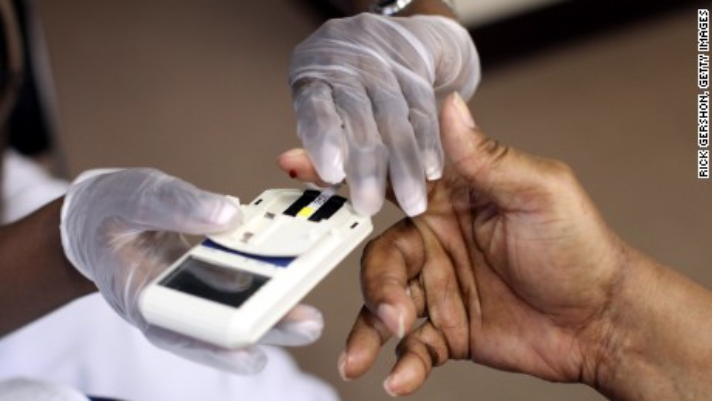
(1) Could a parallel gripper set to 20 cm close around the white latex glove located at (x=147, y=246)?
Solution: Yes.
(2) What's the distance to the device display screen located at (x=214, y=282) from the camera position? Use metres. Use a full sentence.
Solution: In camera coordinates, the device display screen located at (x=214, y=282) has a depth of 0.787 m.
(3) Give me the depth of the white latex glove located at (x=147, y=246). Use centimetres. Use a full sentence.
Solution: From where the picture was taken, the white latex glove located at (x=147, y=246) is about 87.9 cm away.
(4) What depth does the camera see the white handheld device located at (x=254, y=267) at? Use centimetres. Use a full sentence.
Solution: The white handheld device located at (x=254, y=267) appears at a camera distance of 79.1 cm.
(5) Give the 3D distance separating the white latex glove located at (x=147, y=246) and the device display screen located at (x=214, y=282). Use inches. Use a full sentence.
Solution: From the white latex glove located at (x=147, y=246) to the device display screen located at (x=214, y=282) it is 4.1 in.
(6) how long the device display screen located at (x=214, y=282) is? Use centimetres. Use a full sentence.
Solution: The maximum extent of the device display screen located at (x=214, y=282) is roughly 4.9 cm.
